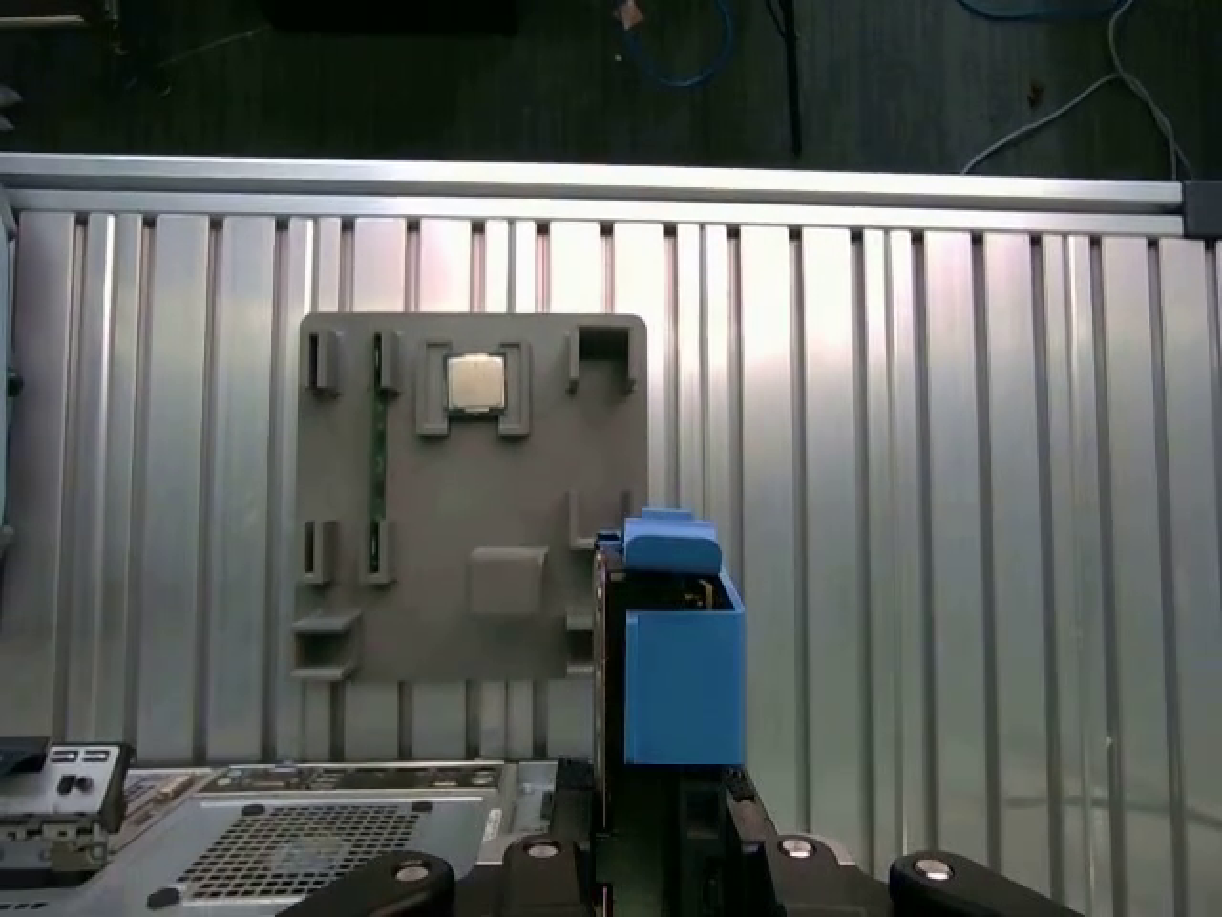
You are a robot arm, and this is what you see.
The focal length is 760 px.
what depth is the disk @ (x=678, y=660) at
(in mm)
About 125mm.
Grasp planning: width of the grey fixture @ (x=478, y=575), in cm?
About 20.1cm.
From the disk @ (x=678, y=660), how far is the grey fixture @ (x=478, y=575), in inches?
About 7.6in.
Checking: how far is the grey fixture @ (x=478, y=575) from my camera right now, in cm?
About 30.7cm.
